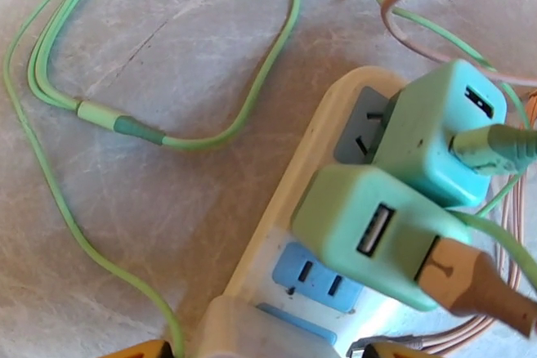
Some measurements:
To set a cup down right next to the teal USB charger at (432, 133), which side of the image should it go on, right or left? Right.
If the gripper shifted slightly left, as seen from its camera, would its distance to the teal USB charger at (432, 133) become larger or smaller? Larger.
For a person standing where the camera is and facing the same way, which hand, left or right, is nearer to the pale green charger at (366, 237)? Right.
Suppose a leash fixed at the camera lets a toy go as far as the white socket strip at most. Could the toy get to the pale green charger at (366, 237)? Yes.
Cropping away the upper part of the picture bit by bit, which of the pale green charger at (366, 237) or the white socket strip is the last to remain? The pale green charger.
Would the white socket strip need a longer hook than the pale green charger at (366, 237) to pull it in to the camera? Yes.
